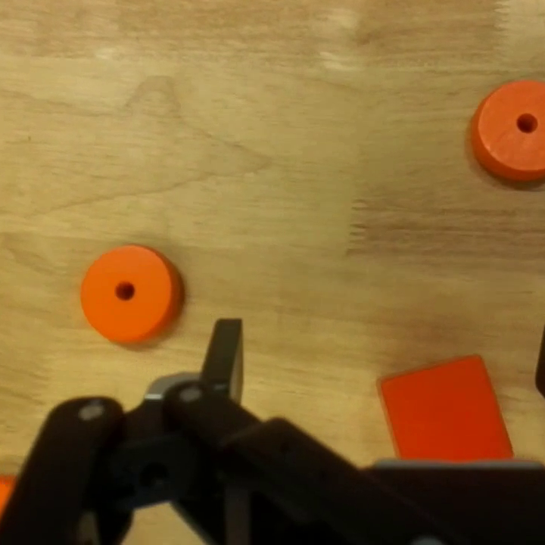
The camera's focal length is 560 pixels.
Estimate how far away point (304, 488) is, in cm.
8.2
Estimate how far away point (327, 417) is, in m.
0.201
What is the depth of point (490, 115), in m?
0.202
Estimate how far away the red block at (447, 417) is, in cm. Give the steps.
True size ~ 3.3 cm
Endpoints: (391, 432), (497, 404)
Apparent size = sqrt((497 - 391)**2 + (432 - 404)**2) = 110 px
Distance from the camera = focal length * true size / apparent size = 560 * 3.3 / 110 = 16.8 cm
